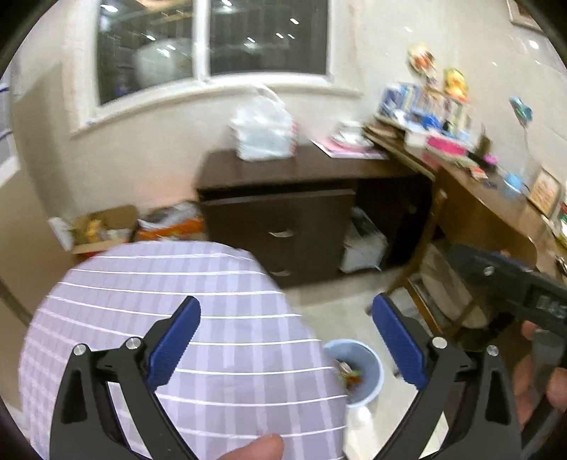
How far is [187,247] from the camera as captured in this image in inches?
14.09

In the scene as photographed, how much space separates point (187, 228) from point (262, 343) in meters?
0.86

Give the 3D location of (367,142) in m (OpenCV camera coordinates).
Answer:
(0.411, -0.470, 0.960)

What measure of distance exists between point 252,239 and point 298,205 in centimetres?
22.2

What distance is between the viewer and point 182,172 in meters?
1.01

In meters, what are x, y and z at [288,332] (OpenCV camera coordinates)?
(0.005, 0.117, 0.249)

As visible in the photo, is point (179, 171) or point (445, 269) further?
point (179, 171)

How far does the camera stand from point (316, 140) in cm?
104.6

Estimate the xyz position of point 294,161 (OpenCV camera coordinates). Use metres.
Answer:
(0.037, -0.296, 0.832)

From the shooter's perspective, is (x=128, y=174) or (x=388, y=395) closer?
(x=388, y=395)

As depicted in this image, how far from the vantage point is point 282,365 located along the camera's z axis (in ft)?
0.71

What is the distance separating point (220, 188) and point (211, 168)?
0.17 m

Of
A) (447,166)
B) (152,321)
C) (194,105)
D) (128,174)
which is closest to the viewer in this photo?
(152,321)

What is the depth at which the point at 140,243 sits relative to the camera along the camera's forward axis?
0.36 meters

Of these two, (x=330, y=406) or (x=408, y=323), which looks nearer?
(x=408, y=323)

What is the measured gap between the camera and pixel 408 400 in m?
0.64

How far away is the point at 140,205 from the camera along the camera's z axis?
1067 millimetres

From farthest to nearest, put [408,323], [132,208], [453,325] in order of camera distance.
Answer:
[132,208]
[453,325]
[408,323]

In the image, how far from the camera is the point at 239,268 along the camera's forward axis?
326mm

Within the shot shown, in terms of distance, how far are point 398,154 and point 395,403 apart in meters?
1.07

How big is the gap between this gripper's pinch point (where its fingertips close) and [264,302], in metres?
0.16

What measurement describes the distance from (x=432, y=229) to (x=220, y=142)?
38.25 inches

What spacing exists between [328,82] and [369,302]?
3.875 ft

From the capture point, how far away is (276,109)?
2.315 ft

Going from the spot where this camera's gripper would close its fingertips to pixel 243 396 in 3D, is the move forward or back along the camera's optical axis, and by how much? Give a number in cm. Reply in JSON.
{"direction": "forward", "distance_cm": 5.3}

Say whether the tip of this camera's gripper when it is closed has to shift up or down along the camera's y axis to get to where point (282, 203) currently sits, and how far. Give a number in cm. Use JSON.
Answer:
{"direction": "up", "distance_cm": 14.6}

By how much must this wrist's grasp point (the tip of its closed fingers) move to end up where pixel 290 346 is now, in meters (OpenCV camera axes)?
(0.006, 0.095, 0.104)
